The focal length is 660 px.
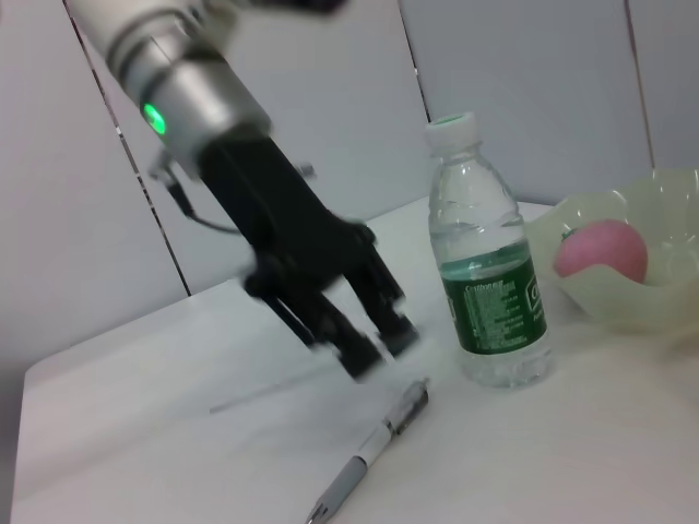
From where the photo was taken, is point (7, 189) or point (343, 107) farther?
point (343, 107)

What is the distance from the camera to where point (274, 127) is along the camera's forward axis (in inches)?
33.98

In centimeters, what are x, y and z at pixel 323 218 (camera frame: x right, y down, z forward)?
(-1.8, -2.4, 35.0)

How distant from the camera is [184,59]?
360 millimetres

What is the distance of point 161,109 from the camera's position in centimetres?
36.0

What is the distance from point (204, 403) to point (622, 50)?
0.473m

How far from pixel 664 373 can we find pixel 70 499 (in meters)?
0.405

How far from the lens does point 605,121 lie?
2.110 ft

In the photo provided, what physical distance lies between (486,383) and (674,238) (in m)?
0.233

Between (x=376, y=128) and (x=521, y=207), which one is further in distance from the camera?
(x=376, y=128)

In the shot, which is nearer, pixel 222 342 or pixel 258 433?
pixel 258 433

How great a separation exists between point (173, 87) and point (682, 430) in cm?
32.5

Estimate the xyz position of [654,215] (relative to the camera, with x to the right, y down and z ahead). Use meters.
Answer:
(0.252, -0.041, 0.565)

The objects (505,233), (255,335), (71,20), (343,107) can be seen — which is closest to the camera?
(505,233)

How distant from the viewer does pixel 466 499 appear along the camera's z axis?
1.147 ft

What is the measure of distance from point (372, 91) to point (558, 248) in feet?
1.549

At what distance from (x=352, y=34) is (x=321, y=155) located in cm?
16.3

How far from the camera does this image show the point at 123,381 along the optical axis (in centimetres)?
64.9

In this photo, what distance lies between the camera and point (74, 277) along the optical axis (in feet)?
2.625

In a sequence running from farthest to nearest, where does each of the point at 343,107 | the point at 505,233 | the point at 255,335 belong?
the point at 343,107, the point at 255,335, the point at 505,233

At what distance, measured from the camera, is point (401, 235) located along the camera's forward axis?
2.722 ft

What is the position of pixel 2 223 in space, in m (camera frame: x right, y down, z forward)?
(-0.401, -0.046, 0.757)

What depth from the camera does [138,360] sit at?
2.264 feet
